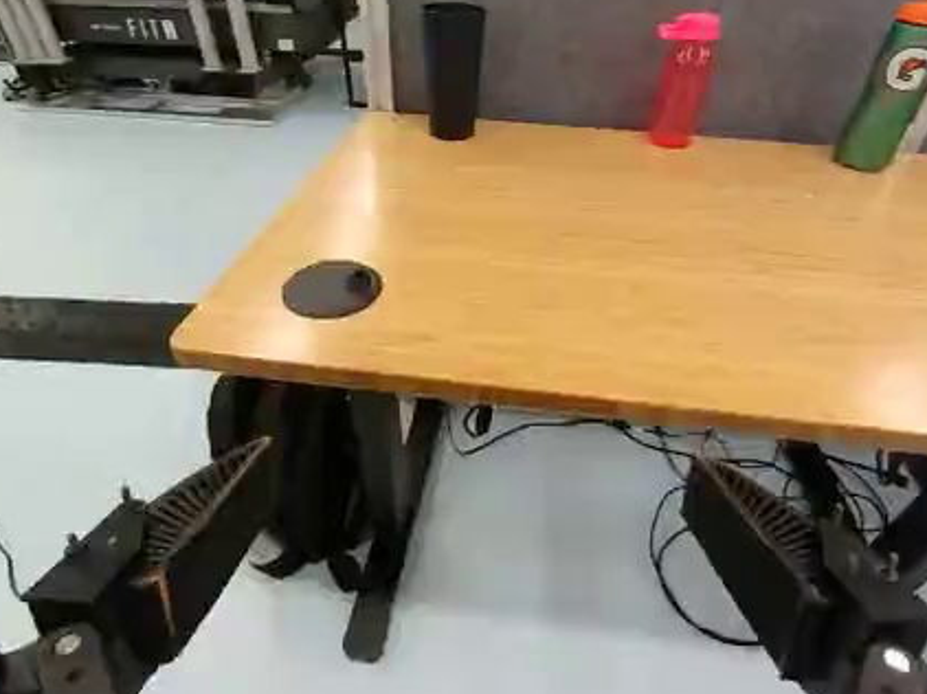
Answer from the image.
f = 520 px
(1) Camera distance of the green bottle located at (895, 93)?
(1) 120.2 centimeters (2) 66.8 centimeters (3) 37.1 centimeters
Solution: 2
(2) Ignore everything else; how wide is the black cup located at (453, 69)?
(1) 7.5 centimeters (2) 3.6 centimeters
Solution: 1
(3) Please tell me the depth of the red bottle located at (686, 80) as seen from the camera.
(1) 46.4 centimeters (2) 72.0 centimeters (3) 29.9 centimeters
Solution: 2
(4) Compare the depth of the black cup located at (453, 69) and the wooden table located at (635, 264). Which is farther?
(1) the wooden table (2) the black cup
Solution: 2
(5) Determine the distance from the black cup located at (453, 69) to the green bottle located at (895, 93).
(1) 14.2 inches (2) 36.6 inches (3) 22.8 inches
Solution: 3
